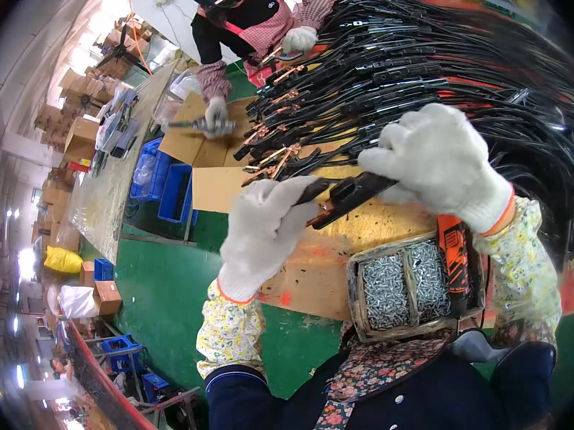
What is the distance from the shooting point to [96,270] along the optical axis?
184.9 cm

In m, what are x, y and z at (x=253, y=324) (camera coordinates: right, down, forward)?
(-0.046, 0.149, 0.272)

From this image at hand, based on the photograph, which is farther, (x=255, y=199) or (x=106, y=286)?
(x=106, y=286)

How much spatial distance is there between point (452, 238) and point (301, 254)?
0.303 metres

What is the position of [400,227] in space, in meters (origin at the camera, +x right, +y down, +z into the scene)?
(0.226, 0.024, 0.399)

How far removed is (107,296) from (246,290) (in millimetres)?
2525

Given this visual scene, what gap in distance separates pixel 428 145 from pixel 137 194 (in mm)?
2400

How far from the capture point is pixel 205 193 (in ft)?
2.544

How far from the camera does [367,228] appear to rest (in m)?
0.421

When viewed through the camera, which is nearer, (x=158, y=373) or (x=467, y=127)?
(x=467, y=127)

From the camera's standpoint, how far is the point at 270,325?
1.243 metres

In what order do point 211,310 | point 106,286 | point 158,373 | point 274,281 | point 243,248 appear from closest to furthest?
point 243,248 < point 211,310 < point 274,281 < point 158,373 < point 106,286

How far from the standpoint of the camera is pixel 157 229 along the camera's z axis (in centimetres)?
180.7

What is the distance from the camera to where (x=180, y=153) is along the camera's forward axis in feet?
2.500

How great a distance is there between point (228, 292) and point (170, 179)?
1.726 m

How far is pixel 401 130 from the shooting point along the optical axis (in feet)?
0.561

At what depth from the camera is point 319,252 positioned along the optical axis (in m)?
0.454

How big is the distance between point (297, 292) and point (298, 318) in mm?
878

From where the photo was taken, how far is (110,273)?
1939 mm

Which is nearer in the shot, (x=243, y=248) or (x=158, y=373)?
(x=243, y=248)

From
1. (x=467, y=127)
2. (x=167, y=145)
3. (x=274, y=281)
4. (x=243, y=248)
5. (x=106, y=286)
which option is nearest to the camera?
(x=467, y=127)

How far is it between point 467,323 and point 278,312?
44.97 inches

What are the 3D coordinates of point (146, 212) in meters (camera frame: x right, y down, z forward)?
(-1.417, -0.025, 1.915)
